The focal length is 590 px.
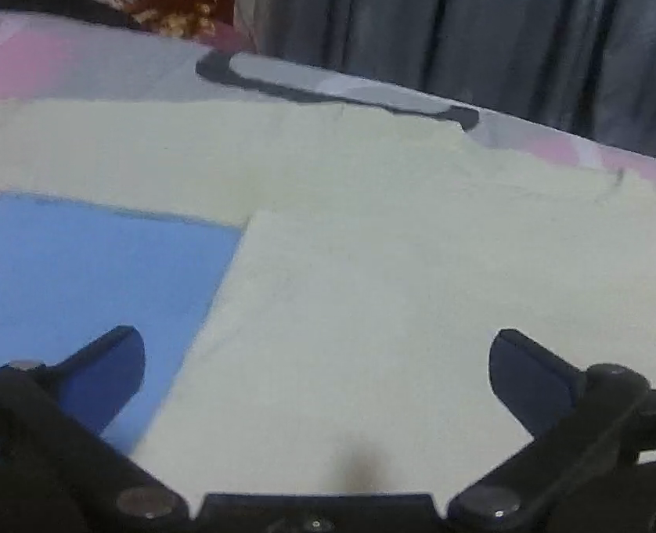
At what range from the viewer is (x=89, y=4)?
35.50 inches

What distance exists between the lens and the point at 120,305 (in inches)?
10.86

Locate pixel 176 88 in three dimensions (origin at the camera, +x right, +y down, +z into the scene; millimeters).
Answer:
(-123, -142, 445)

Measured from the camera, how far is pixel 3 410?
0.08m

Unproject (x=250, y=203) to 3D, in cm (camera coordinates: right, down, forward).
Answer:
(-4.6, -3.7, 34.2)

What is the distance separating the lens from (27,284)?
27.5 centimetres

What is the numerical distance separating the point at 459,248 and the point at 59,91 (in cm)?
32.5

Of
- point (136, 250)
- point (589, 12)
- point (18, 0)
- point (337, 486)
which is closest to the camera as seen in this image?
point (337, 486)

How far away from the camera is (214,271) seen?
30.3 cm

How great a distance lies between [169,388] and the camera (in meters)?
0.24

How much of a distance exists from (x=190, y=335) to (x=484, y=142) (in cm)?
29.2

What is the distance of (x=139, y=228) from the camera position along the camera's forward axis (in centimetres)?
31.8

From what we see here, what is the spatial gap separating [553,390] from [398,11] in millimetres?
1221

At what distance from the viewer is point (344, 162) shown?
390mm

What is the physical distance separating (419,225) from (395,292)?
0.06 metres

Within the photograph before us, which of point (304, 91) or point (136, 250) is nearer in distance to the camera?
point (136, 250)

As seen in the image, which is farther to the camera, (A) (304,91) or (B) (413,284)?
(A) (304,91)
